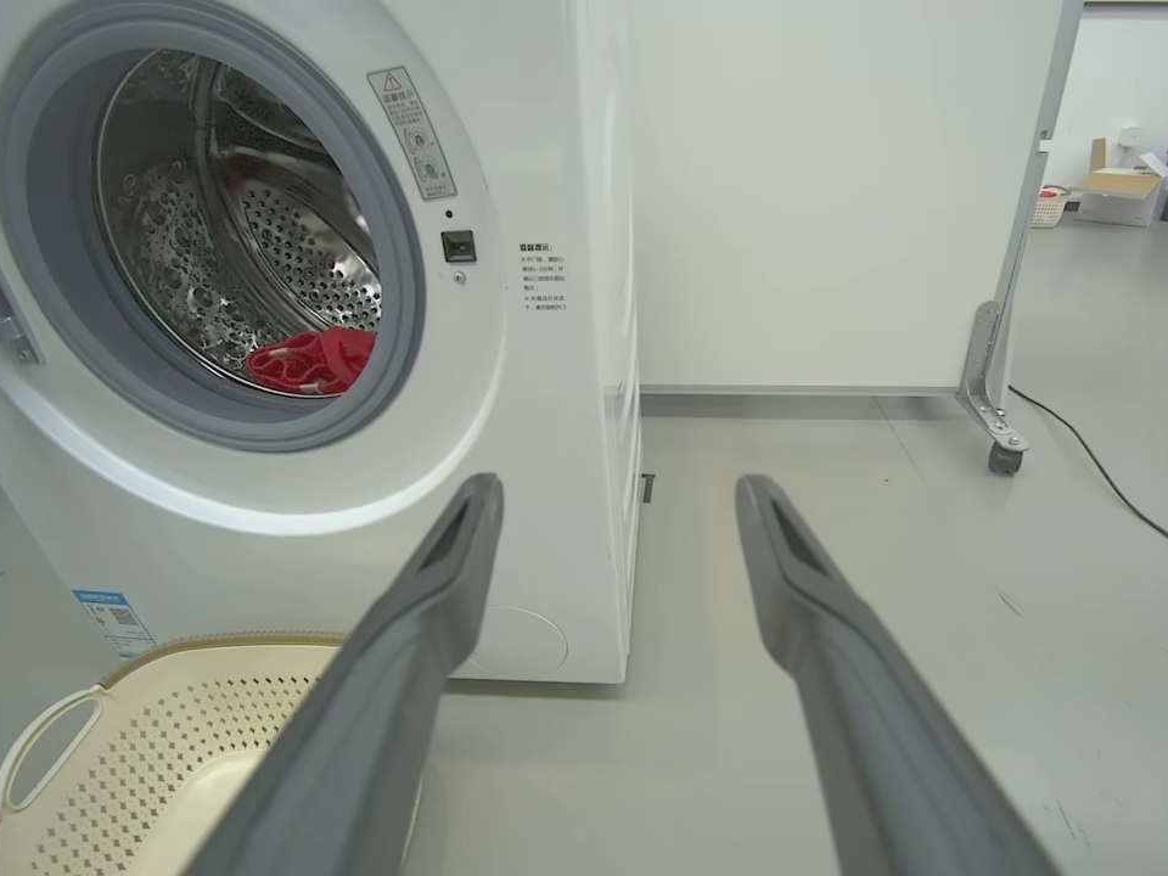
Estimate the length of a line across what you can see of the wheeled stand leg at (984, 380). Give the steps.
Actual size ≈ 25.0 cm
Endpoints: (974, 325), (1002, 473)
Size in pixels = sqrt((1002 - 974)^2 + (473 - 325)^2) = 151 px
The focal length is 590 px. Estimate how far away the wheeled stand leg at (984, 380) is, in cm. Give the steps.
Depth = focal length * actual size / size in pixels = 590 * 25.0 / 151 = 97.7 cm
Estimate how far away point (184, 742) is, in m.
0.55
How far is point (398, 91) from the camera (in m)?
0.36
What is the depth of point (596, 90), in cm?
38.7
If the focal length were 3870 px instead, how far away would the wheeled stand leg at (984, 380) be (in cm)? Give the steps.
Depth = focal length * actual size / size in pixels = 3870 * 25.0 / 151 = 640.7 cm
